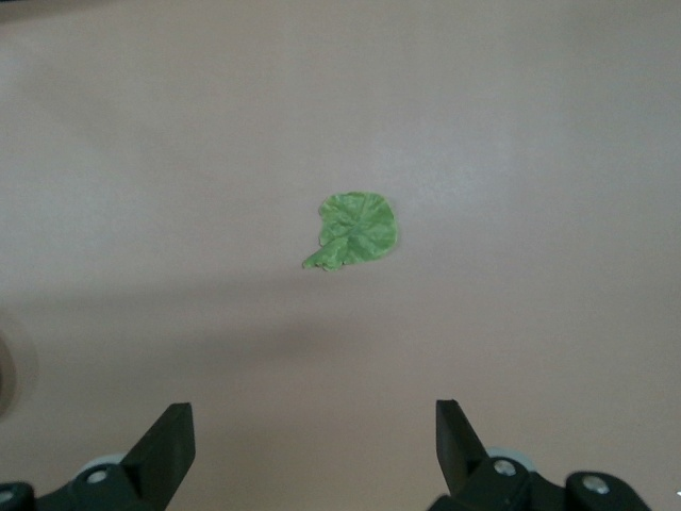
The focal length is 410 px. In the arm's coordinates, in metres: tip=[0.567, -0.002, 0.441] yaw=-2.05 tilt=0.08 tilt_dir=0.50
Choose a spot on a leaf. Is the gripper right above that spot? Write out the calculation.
Leaf: at (356, 230)
Spot straight below the gripper: (351, 275)
Error right in the image: about 0.007 m
Error up in the image: about 0.066 m
Image right, in the arm's axes = (cos(yaw), sin(yaw)) = (cos(-2.05), sin(-2.05)) = (-0.461, -0.887)
Image up, in the arm's axes = (-sin(yaw), cos(yaw)) = (0.887, -0.461)
Move = error right * image right + error up * image up = 0.007 * (-0.461, -0.887) + 0.066 * (0.887, -0.461) = (0.055, -0.037) m
Target = tip + move = (0.567, -0.002) + (0.055, -0.037) = (0.622, -0.039) m
Length of the move = sqrt(0.055^2 + (-0.037)^2) = 0.066 m
Lined up (within 0.02 m)? 0.066 >= 0.02, so no
